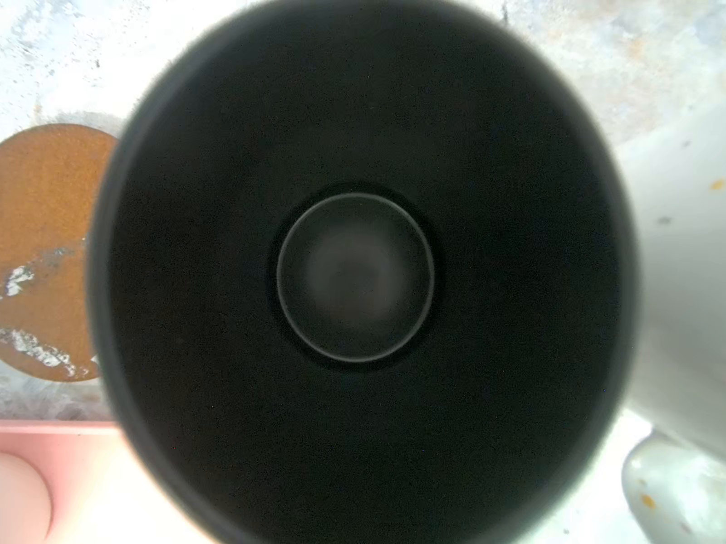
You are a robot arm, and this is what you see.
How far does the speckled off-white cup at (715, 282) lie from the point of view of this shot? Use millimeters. It's about 55 millimetres away.
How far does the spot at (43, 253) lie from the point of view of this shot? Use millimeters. It's about 145 millimetres away.
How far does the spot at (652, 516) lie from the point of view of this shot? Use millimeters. It's about 102 millimetres away.
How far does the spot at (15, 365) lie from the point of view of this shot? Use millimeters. It's about 142 millimetres away.
